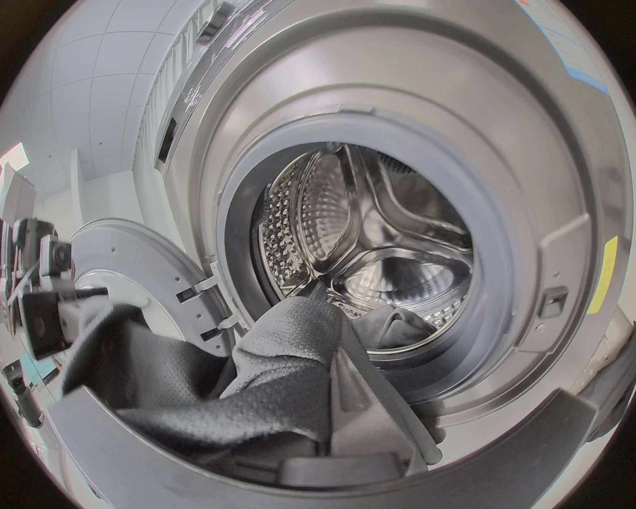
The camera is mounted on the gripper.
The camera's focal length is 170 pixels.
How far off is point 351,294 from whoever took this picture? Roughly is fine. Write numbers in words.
fifty-two centimetres

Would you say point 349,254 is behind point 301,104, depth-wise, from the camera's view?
yes

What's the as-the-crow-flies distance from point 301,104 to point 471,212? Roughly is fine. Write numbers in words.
thirteen centimetres

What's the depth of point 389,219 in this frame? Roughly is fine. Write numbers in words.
thirty-six centimetres

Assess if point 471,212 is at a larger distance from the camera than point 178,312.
no

